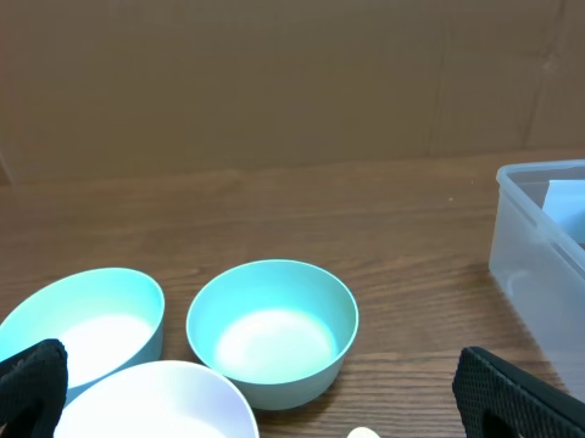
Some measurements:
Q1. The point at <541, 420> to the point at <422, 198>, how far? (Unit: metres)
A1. That's roughly 0.457 metres.

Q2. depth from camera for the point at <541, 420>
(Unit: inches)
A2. That's 2.8 inches.

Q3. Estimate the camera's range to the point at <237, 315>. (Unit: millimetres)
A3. Depth: 322 millimetres.

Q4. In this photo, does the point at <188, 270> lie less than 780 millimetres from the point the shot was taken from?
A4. yep

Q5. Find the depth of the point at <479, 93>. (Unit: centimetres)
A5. It's roughly 57.5 centimetres from the lens.

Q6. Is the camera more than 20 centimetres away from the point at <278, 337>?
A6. yep

